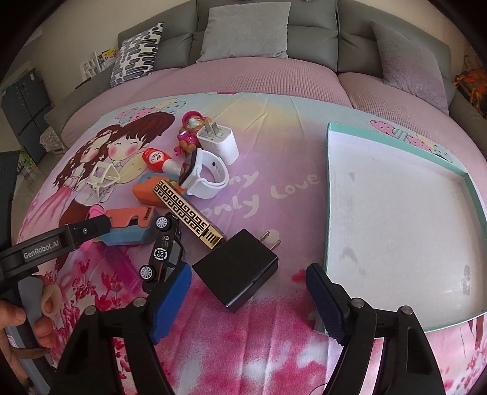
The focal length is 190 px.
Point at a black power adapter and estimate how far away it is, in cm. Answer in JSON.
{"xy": [236, 269], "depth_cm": 12.4}
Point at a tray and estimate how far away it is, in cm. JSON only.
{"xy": [406, 238], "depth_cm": 14.0}
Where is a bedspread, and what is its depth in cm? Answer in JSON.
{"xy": [266, 348], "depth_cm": 11.2}
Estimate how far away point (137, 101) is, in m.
0.45
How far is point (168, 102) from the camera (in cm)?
35.5
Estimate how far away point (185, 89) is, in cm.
42.4
